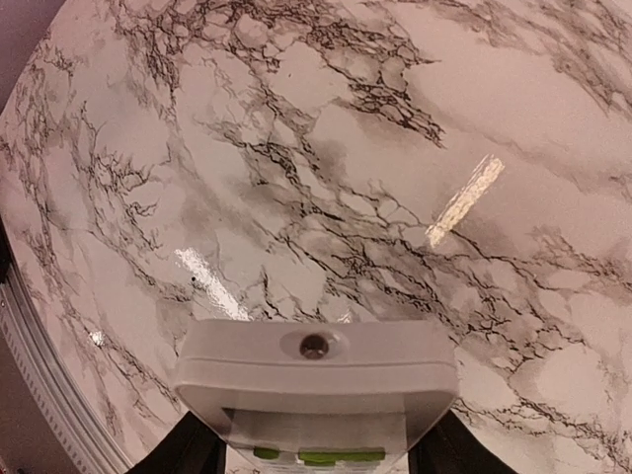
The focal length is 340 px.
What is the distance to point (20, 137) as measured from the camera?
1.102 ft

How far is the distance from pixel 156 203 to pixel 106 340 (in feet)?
0.449

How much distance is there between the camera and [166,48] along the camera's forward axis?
25.2 cm

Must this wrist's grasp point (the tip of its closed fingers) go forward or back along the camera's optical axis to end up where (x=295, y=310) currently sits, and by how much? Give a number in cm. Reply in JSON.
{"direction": "forward", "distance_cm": 11.3}

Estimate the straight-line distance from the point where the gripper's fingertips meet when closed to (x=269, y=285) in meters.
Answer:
0.124

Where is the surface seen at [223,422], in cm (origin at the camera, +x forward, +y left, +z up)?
(6.5, 1.8, -4.1)

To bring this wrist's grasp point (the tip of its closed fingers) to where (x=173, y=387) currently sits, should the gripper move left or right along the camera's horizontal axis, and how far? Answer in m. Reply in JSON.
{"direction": "left", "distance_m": 0.028}

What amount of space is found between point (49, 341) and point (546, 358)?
1.494 feet

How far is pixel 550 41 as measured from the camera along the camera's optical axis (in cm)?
16.0

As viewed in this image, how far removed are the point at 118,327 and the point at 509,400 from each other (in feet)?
0.982

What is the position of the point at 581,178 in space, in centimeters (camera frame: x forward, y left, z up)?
(15.6, -16.3, 3.4)

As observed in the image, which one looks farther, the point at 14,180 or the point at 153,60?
the point at 14,180

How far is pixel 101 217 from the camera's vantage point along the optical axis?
26.5 cm

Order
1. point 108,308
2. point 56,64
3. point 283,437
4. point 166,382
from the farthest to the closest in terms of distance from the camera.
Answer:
point 56,64 > point 108,308 > point 166,382 > point 283,437

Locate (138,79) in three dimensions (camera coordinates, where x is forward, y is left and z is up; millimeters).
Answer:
(260, 153, 140)

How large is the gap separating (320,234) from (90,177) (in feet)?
0.756

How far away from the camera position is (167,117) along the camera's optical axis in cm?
24.5

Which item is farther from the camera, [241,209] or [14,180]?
[14,180]

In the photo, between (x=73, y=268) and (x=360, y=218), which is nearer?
(x=360, y=218)

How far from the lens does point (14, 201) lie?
331 mm

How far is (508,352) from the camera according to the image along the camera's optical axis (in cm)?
16.7

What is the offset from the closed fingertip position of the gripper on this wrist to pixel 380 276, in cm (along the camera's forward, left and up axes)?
(9.8, -3.9, 2.7)

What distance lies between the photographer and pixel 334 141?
0.668 ft

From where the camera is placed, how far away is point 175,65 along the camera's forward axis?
0.811ft

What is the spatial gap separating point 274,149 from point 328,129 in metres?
0.038

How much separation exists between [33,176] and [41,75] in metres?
0.150

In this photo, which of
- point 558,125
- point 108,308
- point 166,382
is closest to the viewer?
point 558,125
